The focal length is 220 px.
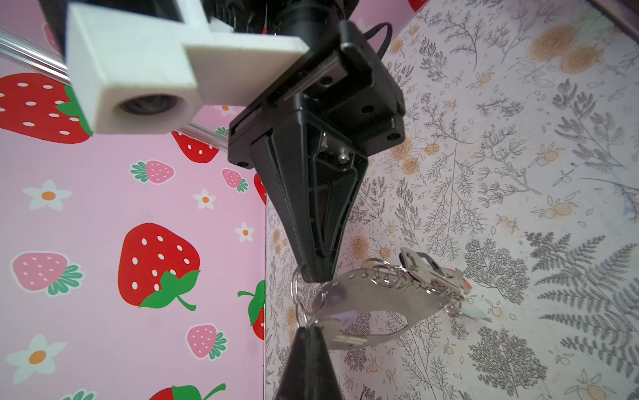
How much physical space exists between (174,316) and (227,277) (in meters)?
0.14

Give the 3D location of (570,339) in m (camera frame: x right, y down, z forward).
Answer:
(0.247, 0.113, 0.211)

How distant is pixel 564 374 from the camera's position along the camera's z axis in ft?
0.69

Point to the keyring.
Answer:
(299, 294)

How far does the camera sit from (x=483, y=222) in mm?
284

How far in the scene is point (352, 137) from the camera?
13.8 cm

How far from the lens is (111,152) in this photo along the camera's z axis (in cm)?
55.0

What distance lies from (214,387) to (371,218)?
50.0cm

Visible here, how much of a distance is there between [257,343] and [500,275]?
1.858ft

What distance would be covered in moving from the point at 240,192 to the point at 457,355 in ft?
2.19

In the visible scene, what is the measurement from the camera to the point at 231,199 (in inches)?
28.28

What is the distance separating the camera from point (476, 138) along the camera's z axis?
312 mm

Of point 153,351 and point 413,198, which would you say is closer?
point 413,198

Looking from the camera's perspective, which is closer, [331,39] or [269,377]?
[331,39]

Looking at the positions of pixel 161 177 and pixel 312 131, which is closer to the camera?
pixel 312 131

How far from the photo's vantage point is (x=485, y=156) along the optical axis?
29.9 centimetres

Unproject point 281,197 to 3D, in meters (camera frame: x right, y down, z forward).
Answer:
(-0.016, -0.007, 0.122)

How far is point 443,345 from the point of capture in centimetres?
28.6

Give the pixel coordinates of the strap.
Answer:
[373,301]
